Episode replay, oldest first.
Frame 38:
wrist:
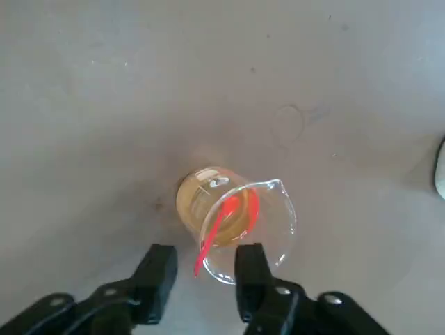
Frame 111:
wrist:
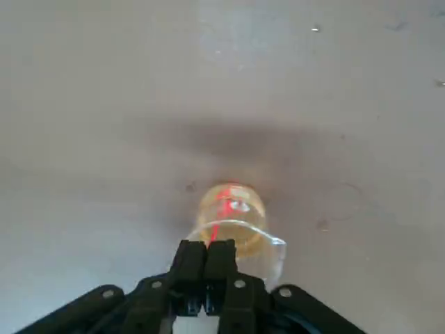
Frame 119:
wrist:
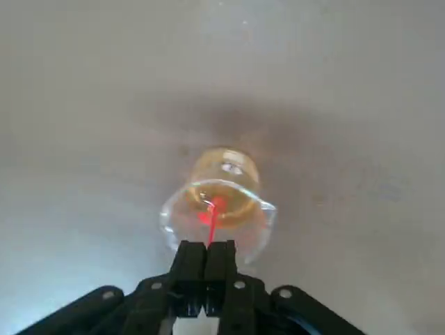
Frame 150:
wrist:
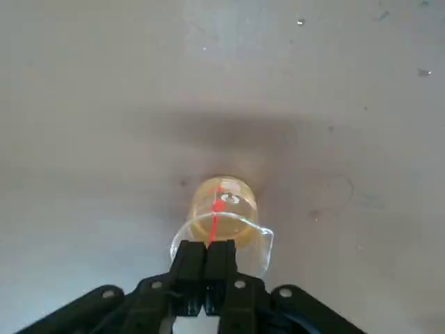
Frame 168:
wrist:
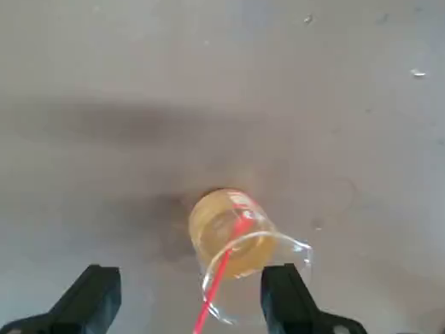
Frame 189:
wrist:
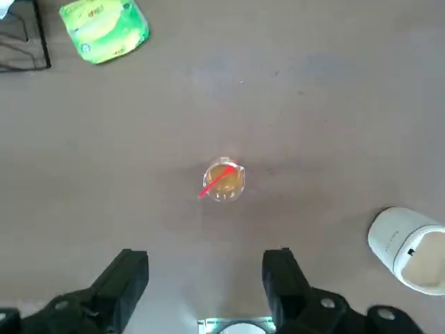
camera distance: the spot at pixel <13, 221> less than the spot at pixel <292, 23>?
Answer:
no
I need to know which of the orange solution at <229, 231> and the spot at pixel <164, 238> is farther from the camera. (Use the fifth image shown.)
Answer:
the spot at pixel <164, 238>
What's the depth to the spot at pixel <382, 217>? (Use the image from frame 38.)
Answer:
387 millimetres
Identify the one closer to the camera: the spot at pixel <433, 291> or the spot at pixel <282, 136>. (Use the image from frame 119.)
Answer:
the spot at pixel <282, 136>
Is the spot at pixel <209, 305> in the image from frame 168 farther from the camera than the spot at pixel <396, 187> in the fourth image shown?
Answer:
no
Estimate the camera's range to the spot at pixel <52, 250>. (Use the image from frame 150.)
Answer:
332 millimetres
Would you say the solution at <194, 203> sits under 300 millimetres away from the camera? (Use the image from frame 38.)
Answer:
yes
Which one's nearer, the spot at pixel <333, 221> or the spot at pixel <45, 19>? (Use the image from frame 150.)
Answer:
the spot at pixel <45, 19>
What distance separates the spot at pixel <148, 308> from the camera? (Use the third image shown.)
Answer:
85 millimetres
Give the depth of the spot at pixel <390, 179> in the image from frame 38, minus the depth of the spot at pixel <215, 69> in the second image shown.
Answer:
126 millimetres
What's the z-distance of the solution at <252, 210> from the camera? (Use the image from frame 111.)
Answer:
230 millimetres
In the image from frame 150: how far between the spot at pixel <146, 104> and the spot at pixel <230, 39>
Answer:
102 millimetres
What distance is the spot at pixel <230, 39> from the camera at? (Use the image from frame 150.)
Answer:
246 millimetres
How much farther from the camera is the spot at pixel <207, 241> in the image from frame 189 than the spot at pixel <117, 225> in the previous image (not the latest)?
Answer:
341 millimetres
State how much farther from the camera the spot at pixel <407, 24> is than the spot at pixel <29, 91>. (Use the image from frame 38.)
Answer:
125 millimetres
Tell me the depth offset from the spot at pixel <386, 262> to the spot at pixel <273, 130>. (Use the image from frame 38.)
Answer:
-120 millimetres
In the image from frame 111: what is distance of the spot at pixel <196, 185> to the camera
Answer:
285 millimetres
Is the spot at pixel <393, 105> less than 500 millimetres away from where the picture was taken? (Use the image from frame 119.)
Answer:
yes
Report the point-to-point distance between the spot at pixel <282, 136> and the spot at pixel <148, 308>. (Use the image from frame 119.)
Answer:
209 millimetres
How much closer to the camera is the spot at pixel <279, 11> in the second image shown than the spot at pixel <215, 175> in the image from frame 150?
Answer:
57 millimetres
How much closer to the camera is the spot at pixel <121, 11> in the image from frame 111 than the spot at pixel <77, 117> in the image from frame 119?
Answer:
37 millimetres
